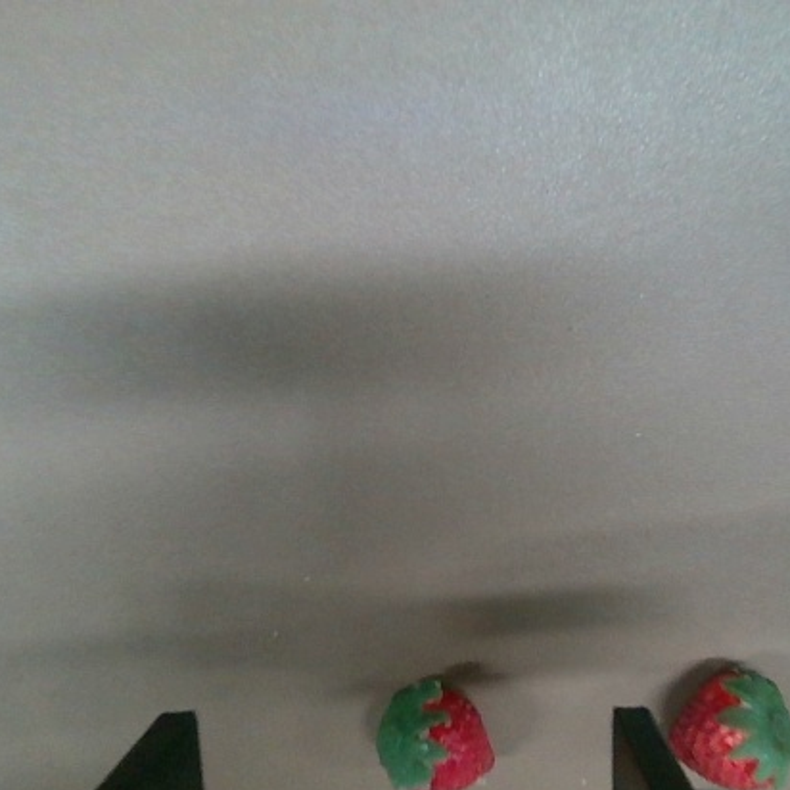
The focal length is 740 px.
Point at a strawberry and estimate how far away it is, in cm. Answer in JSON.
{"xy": [735, 737], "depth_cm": 19.3}
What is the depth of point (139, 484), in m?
0.197
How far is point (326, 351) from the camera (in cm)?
18.3
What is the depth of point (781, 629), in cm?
20.5
